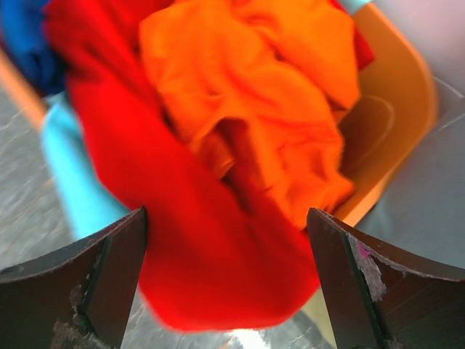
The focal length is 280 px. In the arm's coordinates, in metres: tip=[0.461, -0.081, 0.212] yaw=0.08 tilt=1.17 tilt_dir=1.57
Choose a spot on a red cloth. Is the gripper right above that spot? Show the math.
Red cloth: pixel (228, 265)
Spot straight below the gripper: (221, 220)
Gap right in the picture ~ 0.004 m
Gap up in the picture ~ -0.025 m
Picture right, in the arm's axes = (cos(yaw), sin(yaw)) = (cos(0.08), sin(0.08)) = (0.997, 0.080)
Picture up, in the arm's axes = (-sin(yaw), cos(yaw)) = (-0.080, 0.997)
Move = gap right * picture right + gap up * picture up = 0.004 * (0.997, 0.080) + (-0.025) * (-0.080, 0.997) = (0.006, -0.025) m
Target = tip + move = (0.461, -0.081) + (0.006, -0.025) = (0.467, -0.106) m
Distance to move = sqrt(0.006**2 + (-0.025)**2) = 0.026 m
Lined up (within 0.02 m)? 0.026 >= 0.02, so no
